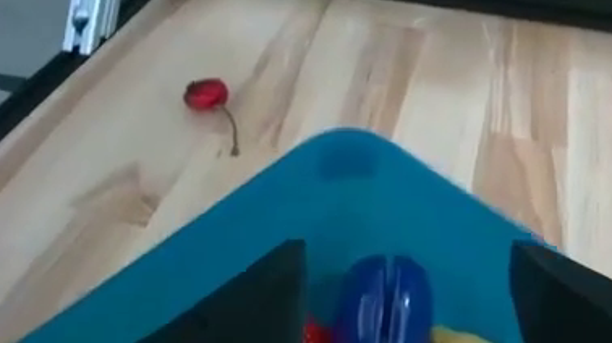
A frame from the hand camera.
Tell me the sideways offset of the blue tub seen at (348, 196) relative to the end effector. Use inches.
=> Maybe 0.8 inches left.
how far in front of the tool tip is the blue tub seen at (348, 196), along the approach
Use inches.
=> Around 3.1 inches forward.
